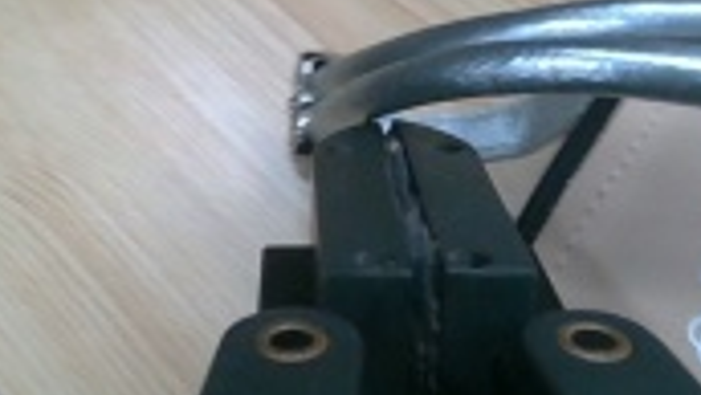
[request] Quick one: depth of the spot at column 177, row 307?
[reply] 154 millimetres
[request] Which of the spot at column 548, row 185 and the spot at column 287, row 136 is at the greater distance from the camera?
[reply] the spot at column 287, row 136
[request] Given the spot at column 116, row 331 and the spot at column 10, row 10, return the one closer to the camera.
[reply] the spot at column 116, row 331
